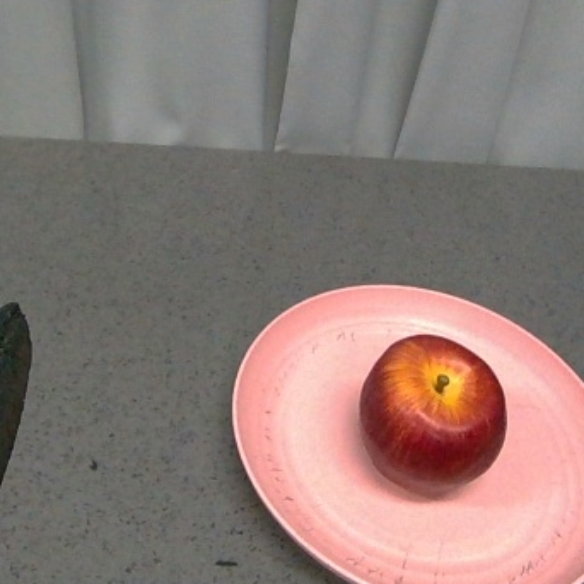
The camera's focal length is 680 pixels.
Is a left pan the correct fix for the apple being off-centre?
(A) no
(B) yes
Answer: (A)
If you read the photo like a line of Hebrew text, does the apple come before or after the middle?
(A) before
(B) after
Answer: (A)
